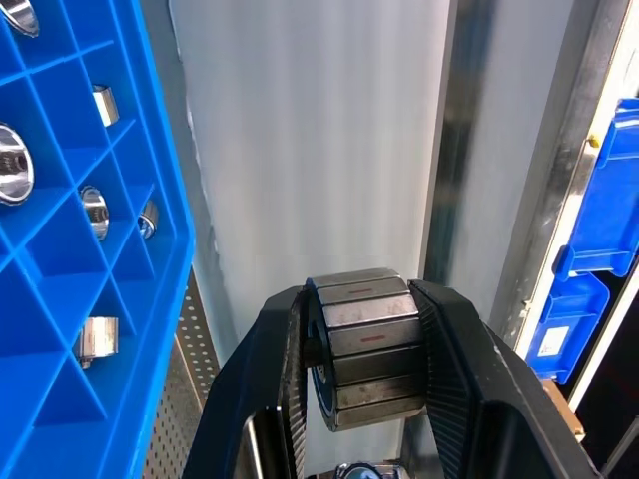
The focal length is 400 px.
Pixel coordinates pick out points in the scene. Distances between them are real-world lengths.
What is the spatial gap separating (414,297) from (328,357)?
0.025 metres

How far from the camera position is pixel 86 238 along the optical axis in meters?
0.175

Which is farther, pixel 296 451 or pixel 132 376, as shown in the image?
pixel 132 376

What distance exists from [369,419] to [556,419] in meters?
0.041

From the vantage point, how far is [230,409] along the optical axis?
64 mm

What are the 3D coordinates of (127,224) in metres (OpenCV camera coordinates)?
(-0.109, -0.011, 0.221)

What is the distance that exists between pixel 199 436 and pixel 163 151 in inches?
9.53

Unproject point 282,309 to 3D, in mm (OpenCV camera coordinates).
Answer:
(-8, 15, 86)

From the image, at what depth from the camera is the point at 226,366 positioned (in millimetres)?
72

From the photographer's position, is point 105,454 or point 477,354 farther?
point 105,454

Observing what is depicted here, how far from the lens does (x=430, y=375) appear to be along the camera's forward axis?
3.36 inches

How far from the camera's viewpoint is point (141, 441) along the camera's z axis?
0.577 ft

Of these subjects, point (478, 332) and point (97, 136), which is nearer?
point (478, 332)

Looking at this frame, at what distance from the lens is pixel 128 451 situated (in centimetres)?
16.6

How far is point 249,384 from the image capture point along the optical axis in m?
0.066

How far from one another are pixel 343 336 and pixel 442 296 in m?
0.023

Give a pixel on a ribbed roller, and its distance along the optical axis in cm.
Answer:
[367, 359], 8.4 cm

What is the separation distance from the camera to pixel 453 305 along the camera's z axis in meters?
0.082
